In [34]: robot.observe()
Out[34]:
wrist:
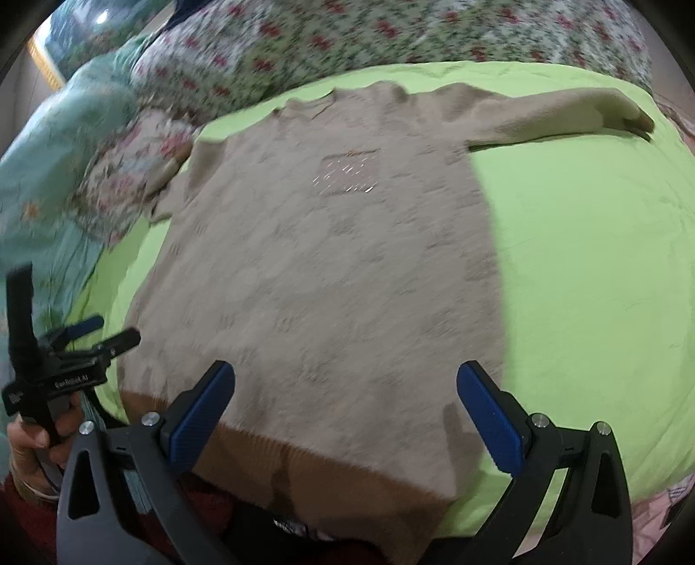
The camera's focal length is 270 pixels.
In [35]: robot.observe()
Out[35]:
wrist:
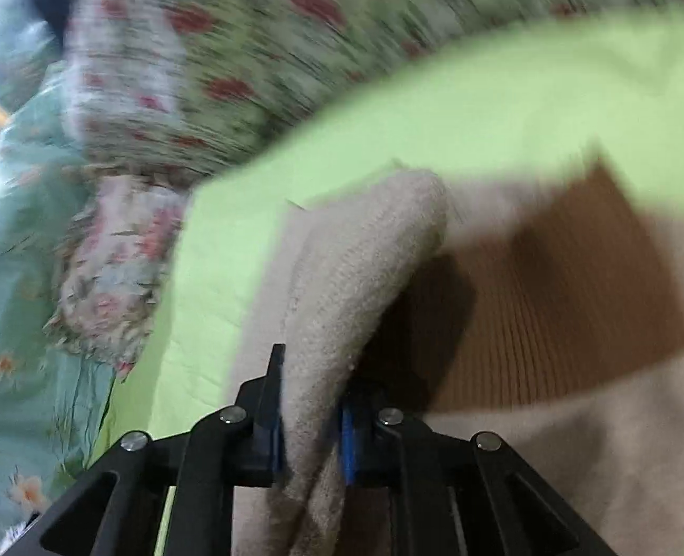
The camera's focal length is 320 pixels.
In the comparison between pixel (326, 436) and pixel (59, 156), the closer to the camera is pixel (326, 436).
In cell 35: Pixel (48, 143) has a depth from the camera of 436 millimetres.
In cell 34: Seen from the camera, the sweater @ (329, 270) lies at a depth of 236 millimetres.
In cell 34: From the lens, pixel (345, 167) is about 313 millimetres away.
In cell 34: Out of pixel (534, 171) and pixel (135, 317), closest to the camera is pixel (534, 171).
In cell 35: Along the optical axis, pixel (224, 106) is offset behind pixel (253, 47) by 72 millimetres.
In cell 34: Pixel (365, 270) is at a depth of 226 millimetres.
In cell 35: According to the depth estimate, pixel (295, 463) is 75 millimetres from the camera.
